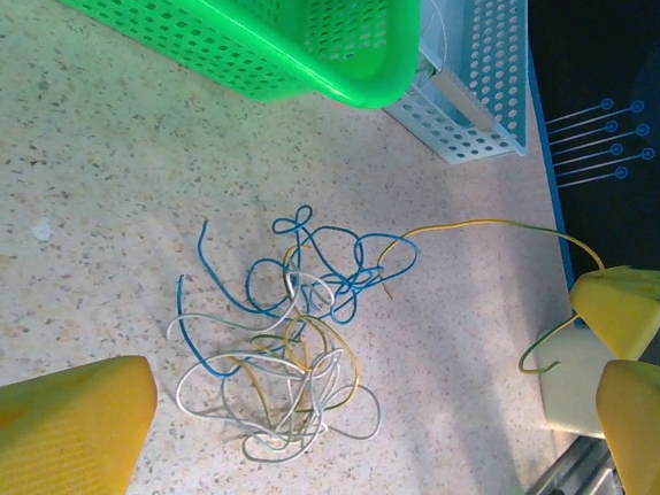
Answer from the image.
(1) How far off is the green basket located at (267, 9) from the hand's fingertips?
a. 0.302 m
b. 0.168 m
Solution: a
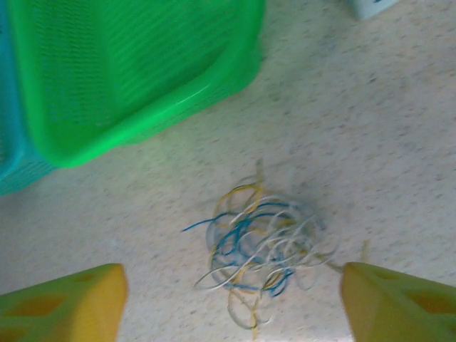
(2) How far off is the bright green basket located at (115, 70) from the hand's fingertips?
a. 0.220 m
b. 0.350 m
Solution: b
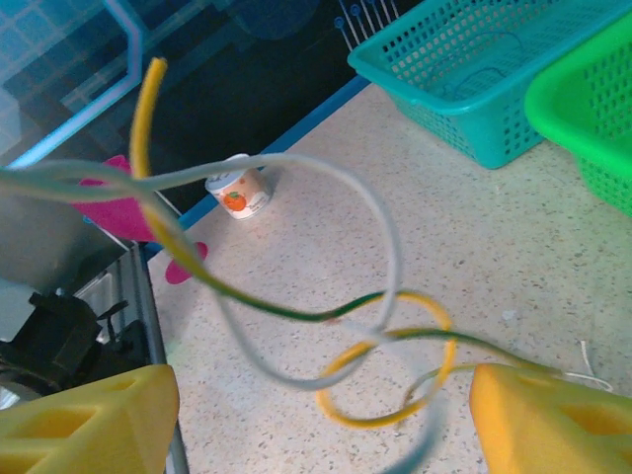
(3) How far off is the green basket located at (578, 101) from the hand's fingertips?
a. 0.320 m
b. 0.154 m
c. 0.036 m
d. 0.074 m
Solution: a
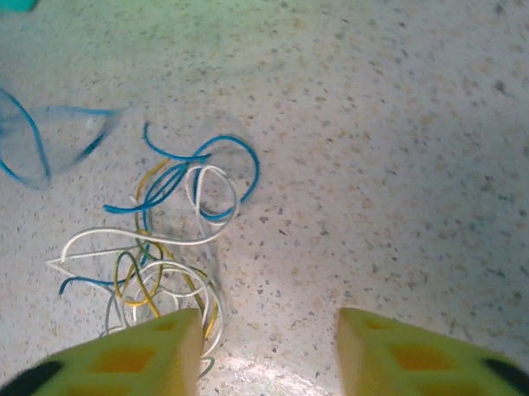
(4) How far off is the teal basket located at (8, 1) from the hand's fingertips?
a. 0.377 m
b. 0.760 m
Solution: a
